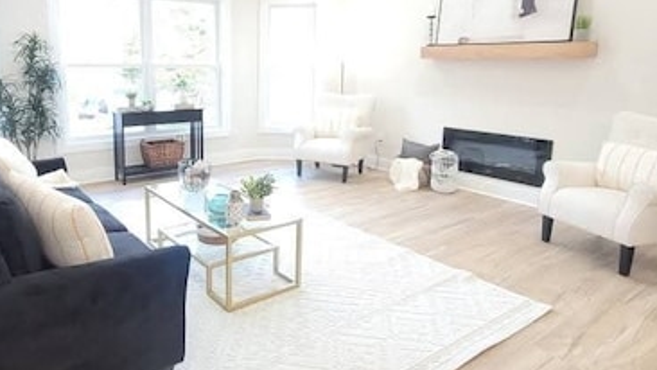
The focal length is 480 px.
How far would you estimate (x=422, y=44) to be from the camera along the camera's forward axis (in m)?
5.35

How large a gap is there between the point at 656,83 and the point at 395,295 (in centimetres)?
277

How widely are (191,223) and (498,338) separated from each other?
88.1 inches

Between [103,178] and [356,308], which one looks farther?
[103,178]

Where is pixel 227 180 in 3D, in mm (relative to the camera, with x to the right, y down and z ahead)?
(-1141, -61, 5168)

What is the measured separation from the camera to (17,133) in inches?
166

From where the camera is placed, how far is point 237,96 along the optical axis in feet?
20.2

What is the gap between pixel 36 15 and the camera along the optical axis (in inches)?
170

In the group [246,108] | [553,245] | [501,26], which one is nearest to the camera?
[553,245]

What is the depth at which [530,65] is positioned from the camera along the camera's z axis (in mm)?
4597

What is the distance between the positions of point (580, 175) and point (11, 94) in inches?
194

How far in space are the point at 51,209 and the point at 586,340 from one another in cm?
254

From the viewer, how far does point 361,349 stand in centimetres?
236

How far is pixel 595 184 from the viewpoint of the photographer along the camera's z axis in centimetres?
381

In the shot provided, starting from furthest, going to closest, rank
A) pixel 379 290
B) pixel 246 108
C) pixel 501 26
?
pixel 246 108, pixel 501 26, pixel 379 290

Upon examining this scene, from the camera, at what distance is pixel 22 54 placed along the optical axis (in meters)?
4.21

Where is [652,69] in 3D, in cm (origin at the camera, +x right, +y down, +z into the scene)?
(247, -92, 395)

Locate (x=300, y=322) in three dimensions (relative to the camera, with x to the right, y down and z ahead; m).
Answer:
(-0.16, 0.71, 2.54)

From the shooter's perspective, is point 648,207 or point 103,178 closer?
point 648,207

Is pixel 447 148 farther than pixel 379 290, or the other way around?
pixel 447 148

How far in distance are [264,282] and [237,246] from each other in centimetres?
45

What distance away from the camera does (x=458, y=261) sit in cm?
343

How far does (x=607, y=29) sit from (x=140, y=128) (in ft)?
15.3
